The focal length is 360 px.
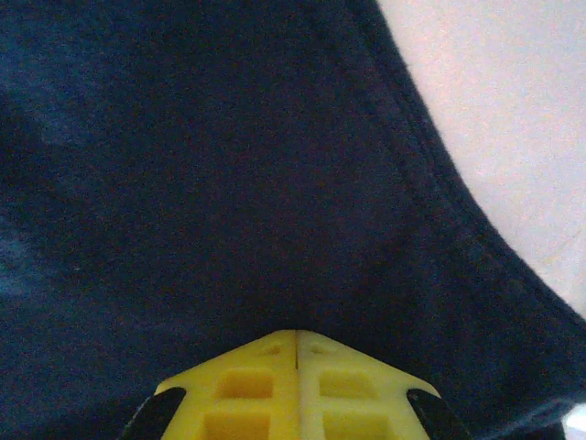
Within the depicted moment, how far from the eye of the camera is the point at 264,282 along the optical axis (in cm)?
9.0

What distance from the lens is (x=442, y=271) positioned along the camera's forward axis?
0.092m

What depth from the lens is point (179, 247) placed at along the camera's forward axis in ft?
0.280

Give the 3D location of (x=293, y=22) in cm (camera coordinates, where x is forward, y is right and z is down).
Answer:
(7.0, 0.0, -3.8)

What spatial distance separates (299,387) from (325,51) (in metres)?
0.064

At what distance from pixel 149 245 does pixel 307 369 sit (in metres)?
0.046

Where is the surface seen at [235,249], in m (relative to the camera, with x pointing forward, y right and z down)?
(0.086, -0.013, 0.007)

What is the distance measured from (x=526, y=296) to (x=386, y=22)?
0.075m

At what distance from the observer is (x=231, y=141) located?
0.247 ft

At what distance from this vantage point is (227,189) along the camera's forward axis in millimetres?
80

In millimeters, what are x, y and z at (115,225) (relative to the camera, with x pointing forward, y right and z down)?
(82, -40, 1)

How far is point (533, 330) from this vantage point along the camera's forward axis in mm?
95

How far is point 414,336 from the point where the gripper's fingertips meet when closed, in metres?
0.032

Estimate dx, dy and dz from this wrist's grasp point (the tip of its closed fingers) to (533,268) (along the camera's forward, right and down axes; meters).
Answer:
(0.004, 0.065, -0.020)

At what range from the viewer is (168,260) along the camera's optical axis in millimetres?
86

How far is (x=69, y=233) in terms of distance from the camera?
0.081m

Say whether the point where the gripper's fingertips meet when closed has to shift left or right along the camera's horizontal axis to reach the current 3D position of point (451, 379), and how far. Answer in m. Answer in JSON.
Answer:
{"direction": "right", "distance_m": 0.044}

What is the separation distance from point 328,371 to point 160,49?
0.071m

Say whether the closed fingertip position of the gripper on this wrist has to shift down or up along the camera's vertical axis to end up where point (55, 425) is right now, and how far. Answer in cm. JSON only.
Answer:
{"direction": "down", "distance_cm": 2.2}

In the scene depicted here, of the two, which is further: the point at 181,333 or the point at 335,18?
the point at 181,333

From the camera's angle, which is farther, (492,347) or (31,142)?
(492,347)

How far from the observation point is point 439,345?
98 mm

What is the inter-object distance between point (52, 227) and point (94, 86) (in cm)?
3.3

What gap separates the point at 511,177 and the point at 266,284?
0.211 ft

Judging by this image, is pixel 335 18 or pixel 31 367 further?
pixel 31 367
